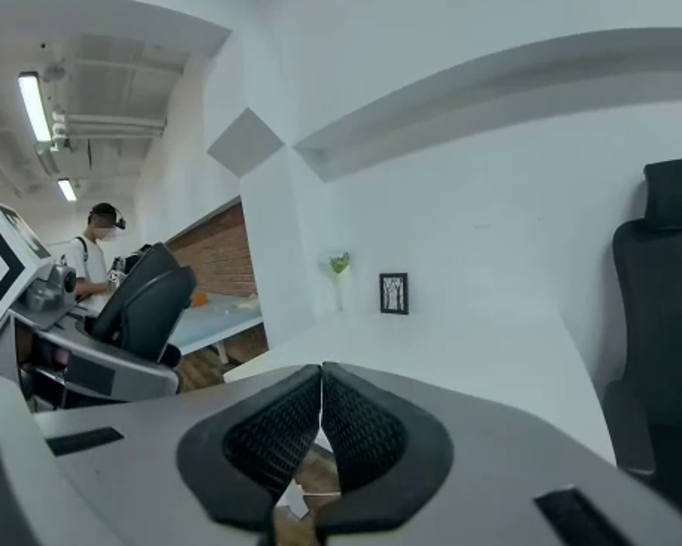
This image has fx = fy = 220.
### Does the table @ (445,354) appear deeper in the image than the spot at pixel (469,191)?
no

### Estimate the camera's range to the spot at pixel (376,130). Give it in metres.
About 0.741 metres from the camera.

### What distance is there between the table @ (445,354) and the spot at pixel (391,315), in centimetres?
It's about 31.4 centimetres.

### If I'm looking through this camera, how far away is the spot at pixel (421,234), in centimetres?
Maybe 74.9 centimetres.

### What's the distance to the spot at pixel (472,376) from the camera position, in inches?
Depth: 16.4 inches.

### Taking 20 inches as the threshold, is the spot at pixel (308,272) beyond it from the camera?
yes

